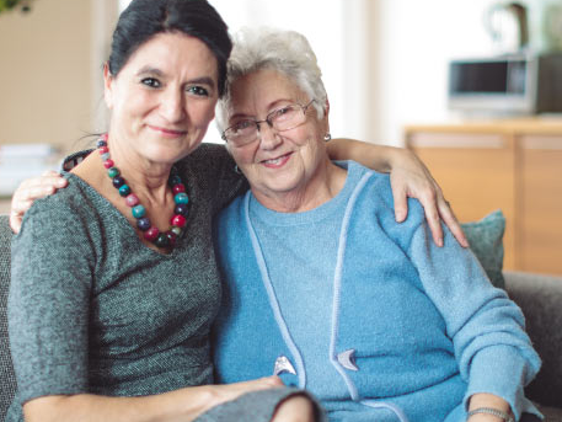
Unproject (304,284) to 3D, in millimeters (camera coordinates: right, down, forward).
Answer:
(41, 130, 1690)

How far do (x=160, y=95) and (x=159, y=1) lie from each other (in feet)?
0.46

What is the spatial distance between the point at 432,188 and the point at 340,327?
32 cm

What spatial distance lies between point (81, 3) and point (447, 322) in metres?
2.73

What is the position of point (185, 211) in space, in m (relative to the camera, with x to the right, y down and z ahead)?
(-0.16, 0.00, 1.60)

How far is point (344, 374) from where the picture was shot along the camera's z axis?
5.28 feet

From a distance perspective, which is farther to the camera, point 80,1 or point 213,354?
point 80,1

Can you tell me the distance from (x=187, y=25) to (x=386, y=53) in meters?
4.07

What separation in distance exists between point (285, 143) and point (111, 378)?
52cm

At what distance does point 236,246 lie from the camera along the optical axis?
175cm

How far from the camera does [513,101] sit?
14.6 ft

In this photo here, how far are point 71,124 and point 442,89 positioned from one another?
85.0 inches

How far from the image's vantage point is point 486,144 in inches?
171

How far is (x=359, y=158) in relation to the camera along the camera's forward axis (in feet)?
6.34

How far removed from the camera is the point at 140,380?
1480mm

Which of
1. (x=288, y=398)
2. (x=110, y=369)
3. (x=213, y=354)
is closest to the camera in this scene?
(x=288, y=398)

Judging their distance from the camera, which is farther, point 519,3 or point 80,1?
point 519,3

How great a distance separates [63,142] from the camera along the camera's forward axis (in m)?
3.94

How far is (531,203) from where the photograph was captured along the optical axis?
424 cm

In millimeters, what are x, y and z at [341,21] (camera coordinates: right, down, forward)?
(333, -1043, 5333)

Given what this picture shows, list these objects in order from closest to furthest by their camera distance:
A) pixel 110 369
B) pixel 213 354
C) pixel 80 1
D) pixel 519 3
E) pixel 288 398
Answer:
pixel 288 398, pixel 110 369, pixel 213 354, pixel 80 1, pixel 519 3

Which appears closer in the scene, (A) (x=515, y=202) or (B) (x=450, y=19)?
(A) (x=515, y=202)

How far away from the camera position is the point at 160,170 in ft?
5.14
